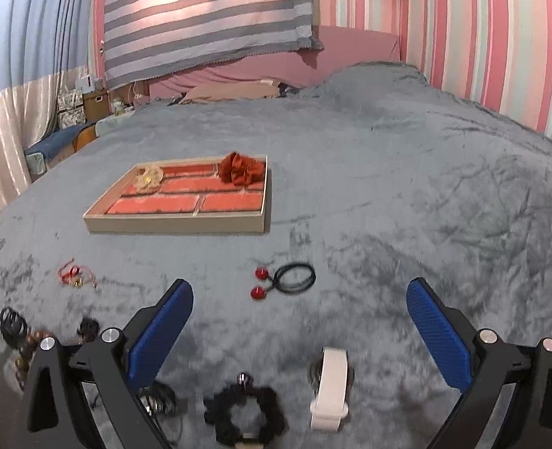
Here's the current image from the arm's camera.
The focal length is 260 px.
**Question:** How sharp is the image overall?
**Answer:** Somewhat soft, with smudged detail

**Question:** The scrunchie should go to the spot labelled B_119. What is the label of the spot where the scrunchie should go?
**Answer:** B_119

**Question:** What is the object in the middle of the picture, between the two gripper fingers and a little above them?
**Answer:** It is a black hair tie with shiny red beads.

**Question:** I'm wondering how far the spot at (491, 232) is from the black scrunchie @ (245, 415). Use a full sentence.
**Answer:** From the black scrunchie @ (245, 415) to the spot at (491, 232) it is 15.7 inches.

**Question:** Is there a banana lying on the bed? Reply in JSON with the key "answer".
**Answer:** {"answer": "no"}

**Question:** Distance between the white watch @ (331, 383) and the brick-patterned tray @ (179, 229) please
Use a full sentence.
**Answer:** The distance separating the white watch @ (331, 383) and the brick-patterned tray @ (179, 229) is roughly 11.9 inches.

